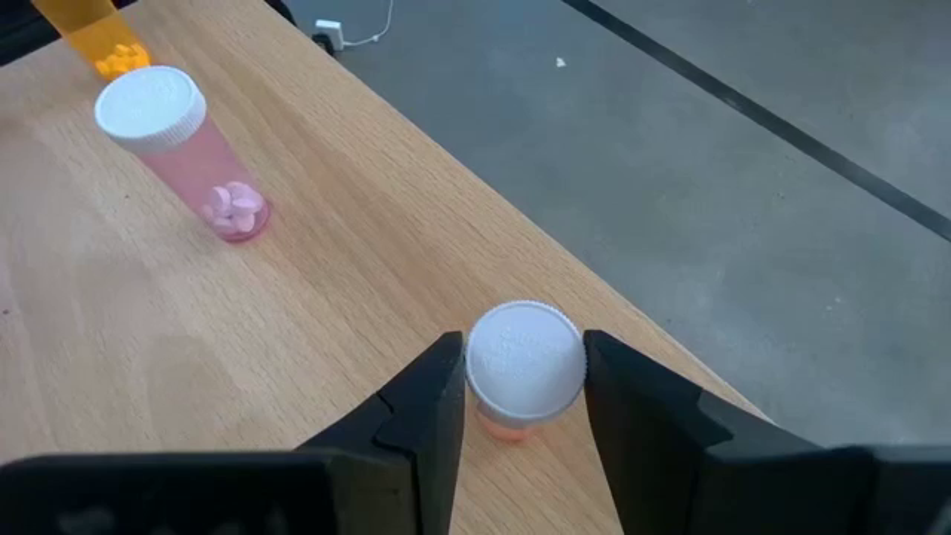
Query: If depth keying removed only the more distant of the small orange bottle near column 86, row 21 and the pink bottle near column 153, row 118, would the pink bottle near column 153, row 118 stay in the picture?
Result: yes
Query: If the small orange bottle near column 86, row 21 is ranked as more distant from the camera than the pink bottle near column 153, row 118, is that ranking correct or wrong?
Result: correct
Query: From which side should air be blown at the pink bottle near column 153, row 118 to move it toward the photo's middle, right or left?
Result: left
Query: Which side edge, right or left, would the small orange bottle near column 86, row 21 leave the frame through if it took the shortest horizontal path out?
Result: left
